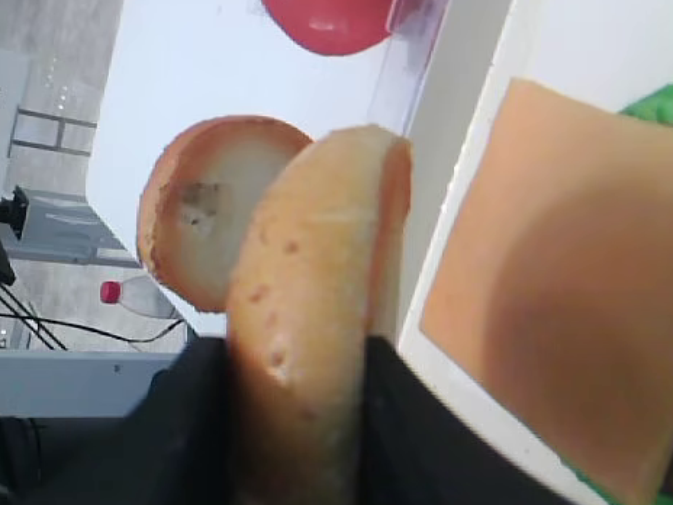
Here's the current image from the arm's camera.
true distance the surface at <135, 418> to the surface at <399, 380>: 3.7 centimeters.
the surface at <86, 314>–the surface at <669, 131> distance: 306.4 centimeters.
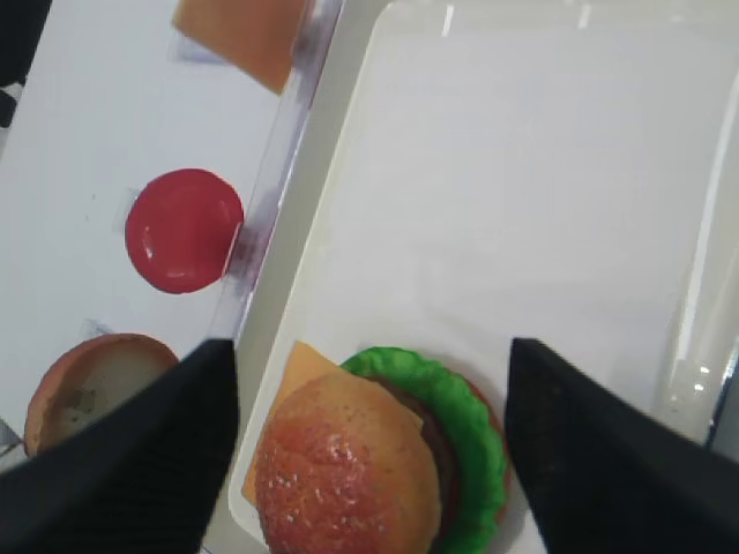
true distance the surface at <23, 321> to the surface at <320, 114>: 39.2 centimeters.
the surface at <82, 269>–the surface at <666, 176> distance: 47.3 centimeters.
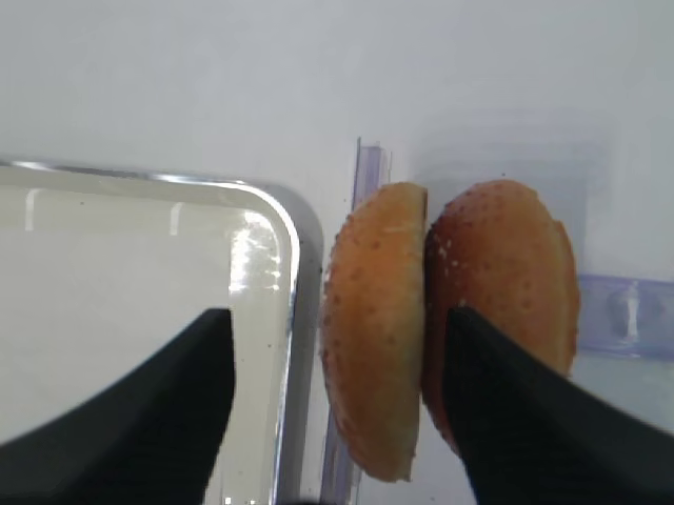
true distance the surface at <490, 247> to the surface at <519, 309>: 2.0 centimeters.
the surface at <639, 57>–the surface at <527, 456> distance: 21.0 centimeters.
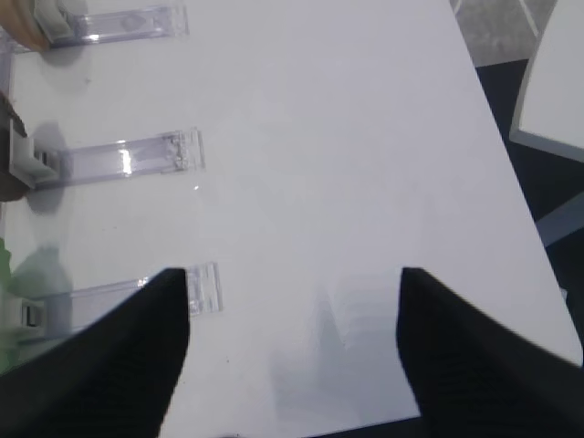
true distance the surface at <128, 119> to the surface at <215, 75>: 9.1 centimeters.
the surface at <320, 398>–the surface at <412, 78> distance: 29.7 centimeters.
